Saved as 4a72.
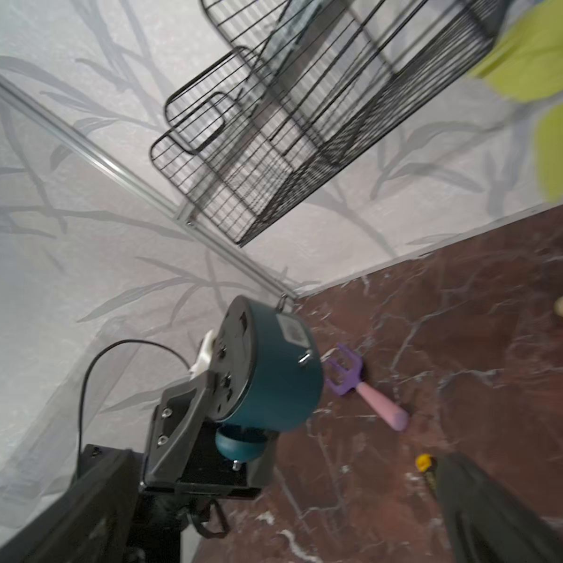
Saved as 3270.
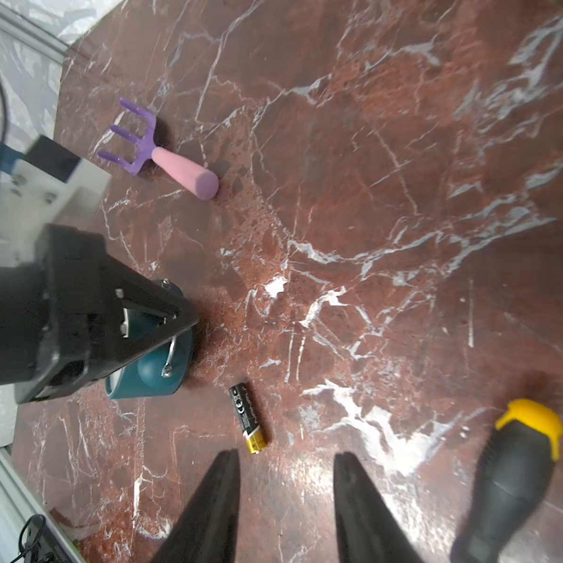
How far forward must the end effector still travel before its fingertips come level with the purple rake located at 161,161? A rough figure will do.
11in
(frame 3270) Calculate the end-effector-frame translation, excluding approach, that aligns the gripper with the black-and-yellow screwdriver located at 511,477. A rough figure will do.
right: 4in, then down: 2in
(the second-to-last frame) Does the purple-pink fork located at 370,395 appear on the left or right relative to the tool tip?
right
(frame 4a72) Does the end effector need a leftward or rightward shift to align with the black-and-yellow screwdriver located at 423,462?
right
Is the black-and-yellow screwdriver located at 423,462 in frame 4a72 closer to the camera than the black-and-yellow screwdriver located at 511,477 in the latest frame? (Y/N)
N
